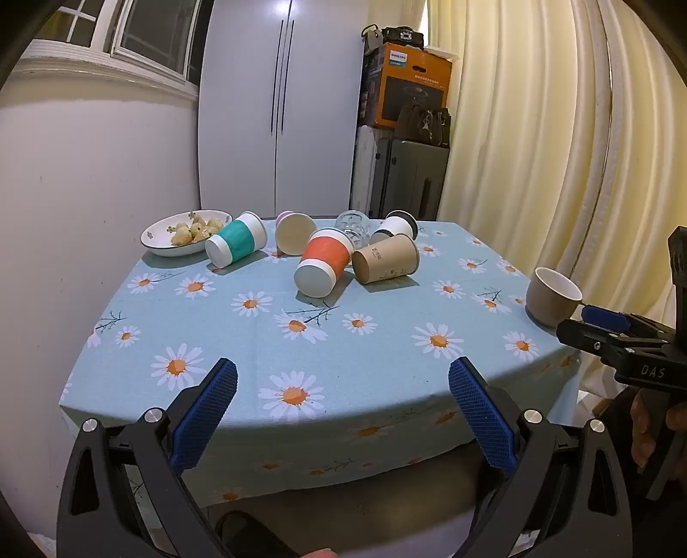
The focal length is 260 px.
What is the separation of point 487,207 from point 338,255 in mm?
1089

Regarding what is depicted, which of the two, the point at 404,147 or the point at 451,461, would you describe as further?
the point at 404,147

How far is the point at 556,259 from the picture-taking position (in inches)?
30.46

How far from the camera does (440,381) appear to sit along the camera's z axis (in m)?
0.256

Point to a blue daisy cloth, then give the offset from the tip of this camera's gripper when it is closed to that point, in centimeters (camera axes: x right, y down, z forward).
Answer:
(386, 351), offset (4.7, 3.7, 15.9)

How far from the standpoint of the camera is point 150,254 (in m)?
0.424

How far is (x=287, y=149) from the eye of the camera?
1.462 metres

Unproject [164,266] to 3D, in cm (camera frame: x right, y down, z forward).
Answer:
(-32.1, -3.7, 39.2)

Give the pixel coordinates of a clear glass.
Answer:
(352,227)

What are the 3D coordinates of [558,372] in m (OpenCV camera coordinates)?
(0.366, 0.146, 0.328)

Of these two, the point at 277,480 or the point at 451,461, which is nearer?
the point at 277,480

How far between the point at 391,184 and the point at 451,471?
1.257m

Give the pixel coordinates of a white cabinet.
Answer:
(279,107)

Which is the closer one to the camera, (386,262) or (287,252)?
(386,262)

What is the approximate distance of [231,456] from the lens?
0.212m

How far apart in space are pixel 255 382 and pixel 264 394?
0.016m

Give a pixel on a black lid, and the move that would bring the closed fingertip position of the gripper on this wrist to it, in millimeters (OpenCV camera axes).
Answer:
[405, 216], offset (119, -172, 364)

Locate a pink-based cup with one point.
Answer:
(294, 233)

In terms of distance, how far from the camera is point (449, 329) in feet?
1.078

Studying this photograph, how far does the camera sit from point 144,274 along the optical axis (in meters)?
0.367

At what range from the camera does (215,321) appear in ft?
0.992

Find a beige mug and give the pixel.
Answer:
(551, 295)

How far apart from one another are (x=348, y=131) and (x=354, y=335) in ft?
5.162
